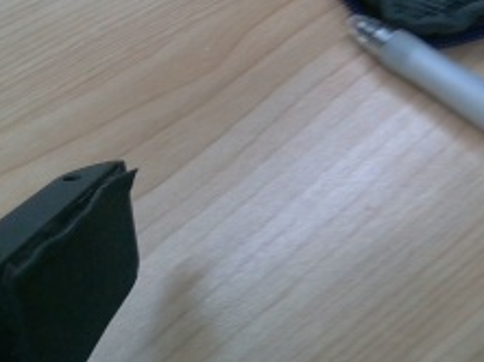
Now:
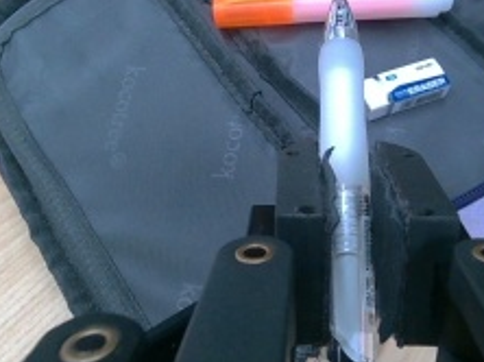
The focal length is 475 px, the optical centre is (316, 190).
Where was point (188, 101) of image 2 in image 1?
out of view
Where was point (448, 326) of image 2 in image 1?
on the gripper
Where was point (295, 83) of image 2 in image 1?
out of view
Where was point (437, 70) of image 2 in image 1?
out of view
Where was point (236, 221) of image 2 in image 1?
out of view
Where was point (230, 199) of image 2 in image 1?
out of view
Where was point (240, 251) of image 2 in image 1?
on the gripper
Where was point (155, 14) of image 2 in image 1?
out of view
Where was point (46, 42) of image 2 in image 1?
out of view
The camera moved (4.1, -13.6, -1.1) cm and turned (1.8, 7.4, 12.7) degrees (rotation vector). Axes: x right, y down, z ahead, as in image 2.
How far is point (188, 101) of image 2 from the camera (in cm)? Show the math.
Same point in image 1: out of view, so can't triangulate
Depth ≈ 19.2 cm
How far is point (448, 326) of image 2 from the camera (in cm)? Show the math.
Same point in image 1: it moves with the camera, so can't triangulate
Depth ≈ 8.0 cm
